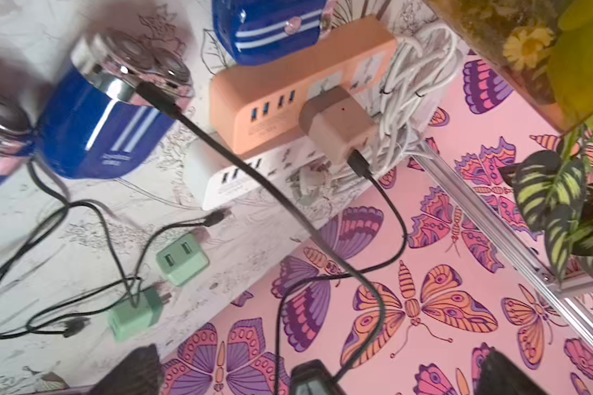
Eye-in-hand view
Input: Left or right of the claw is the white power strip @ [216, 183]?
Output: left
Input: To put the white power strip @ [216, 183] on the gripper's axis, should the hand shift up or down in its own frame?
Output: down
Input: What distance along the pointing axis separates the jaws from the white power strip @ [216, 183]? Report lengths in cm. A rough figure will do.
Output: 17 cm
